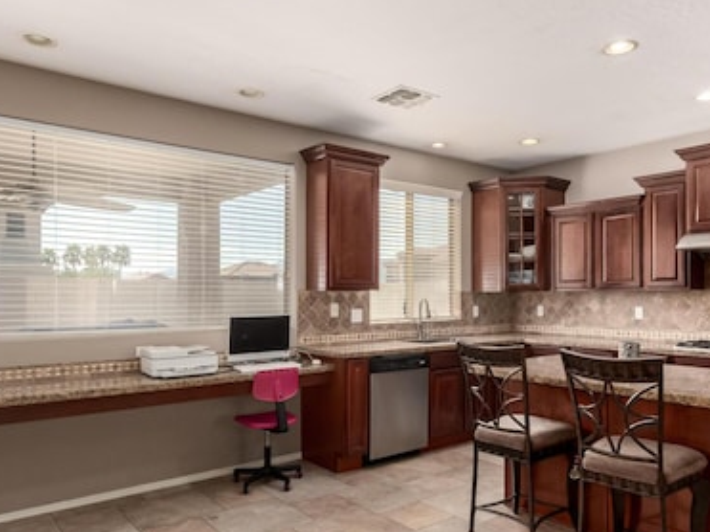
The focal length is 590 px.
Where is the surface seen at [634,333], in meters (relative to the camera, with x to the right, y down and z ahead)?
(2.71, 0.66, 5.44)

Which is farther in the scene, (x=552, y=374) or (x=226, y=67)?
(x=226, y=67)

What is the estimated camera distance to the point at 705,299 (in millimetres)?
4932

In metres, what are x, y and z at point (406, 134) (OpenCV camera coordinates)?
(0.49, -1.18, 5.37)

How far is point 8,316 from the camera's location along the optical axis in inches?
151

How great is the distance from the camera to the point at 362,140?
556 cm

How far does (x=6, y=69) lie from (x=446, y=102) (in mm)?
2885

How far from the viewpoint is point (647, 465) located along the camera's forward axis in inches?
95.0

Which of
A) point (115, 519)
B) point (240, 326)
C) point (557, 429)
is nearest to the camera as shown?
point (557, 429)

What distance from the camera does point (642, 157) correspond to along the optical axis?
551 cm

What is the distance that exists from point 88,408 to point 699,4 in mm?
3936

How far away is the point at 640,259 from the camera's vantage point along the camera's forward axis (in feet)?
16.7

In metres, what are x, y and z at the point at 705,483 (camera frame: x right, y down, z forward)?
(1.65, 1.02, 2.58)

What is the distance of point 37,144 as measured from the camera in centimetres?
400

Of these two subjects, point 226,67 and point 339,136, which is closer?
point 226,67

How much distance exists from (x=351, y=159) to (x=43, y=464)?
312cm

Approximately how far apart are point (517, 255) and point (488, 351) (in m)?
3.18

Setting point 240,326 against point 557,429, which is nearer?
point 557,429

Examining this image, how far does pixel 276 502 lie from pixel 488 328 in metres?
3.34

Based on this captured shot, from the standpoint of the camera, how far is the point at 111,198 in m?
4.24

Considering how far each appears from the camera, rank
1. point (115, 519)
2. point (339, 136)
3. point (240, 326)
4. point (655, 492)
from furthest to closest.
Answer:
point (339, 136), point (240, 326), point (115, 519), point (655, 492)

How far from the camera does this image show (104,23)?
3.31m

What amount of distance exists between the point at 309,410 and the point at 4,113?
294 centimetres
